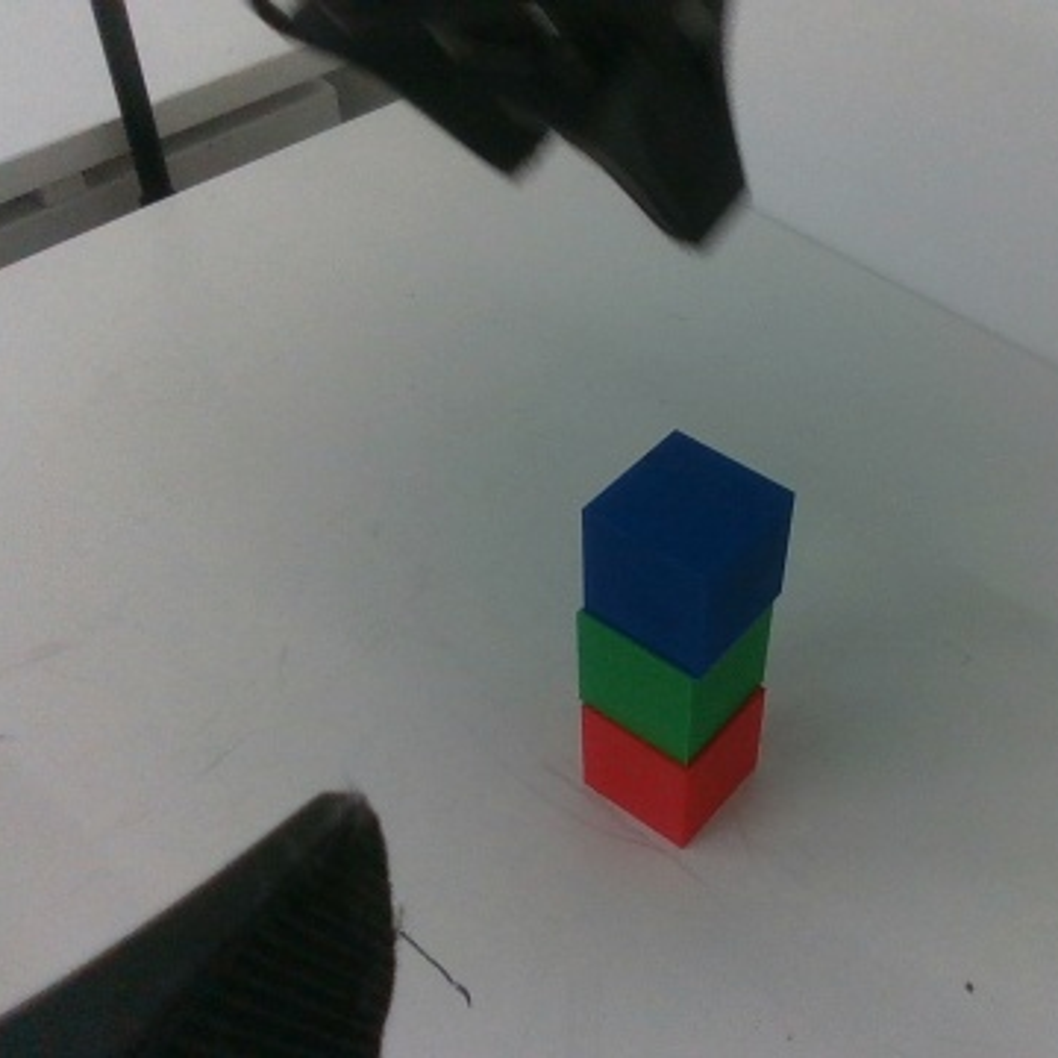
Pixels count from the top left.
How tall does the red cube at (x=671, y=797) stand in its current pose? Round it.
I'd say 0.04 metres.
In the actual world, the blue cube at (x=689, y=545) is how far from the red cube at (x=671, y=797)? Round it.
~0.12 metres
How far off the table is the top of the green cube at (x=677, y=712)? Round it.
It reaches 0.09 metres.
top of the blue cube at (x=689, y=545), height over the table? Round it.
Its top is 0.15 metres up.
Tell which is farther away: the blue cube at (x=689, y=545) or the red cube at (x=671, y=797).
That's the red cube.
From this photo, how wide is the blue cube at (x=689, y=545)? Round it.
Probably around 0.07 metres.
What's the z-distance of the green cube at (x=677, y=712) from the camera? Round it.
The camera is 0.46 metres from the green cube at (x=677, y=712).
